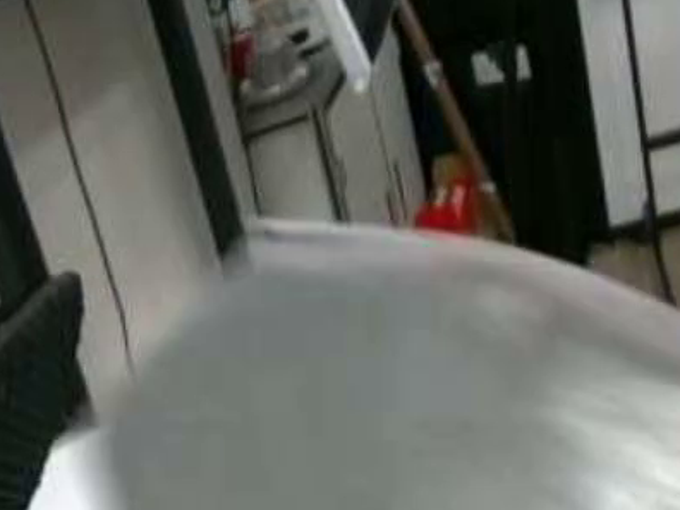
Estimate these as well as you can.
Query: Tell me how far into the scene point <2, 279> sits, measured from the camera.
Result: 0.828 m
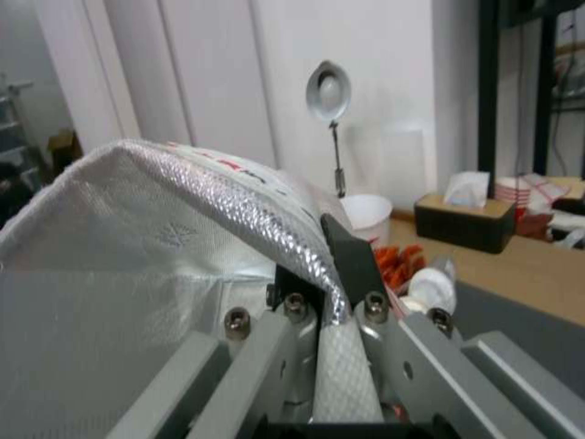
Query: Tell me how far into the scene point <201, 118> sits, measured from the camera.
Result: 1.332 m
